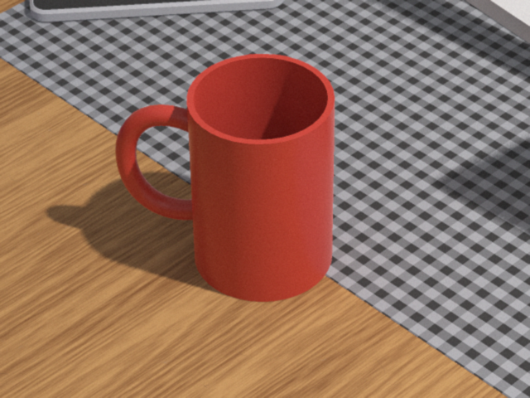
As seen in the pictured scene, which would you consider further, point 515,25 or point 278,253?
point 515,25

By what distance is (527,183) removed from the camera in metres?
0.904

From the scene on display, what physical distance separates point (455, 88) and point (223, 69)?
0.184 metres

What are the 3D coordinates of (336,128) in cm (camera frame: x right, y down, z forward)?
(3.7, -3.6, 93.9)

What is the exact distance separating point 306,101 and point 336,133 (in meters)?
0.105

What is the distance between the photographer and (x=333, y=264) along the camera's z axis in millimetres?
860

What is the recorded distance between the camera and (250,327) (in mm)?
829

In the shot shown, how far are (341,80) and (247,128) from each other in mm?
131

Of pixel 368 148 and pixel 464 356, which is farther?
pixel 368 148

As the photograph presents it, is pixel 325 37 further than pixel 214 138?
Yes

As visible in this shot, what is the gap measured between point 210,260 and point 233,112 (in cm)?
7.0

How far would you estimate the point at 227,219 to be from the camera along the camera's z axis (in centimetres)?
81.3

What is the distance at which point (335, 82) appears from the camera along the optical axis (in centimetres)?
97.0

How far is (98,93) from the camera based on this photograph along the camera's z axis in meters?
0.965

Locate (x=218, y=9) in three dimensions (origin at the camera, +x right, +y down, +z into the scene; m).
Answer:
(-0.026, -0.107, 1.018)

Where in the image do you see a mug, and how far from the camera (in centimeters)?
(249, 182), 79.5 centimeters

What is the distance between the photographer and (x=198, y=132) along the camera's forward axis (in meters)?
0.795

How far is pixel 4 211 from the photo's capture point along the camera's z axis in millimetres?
893
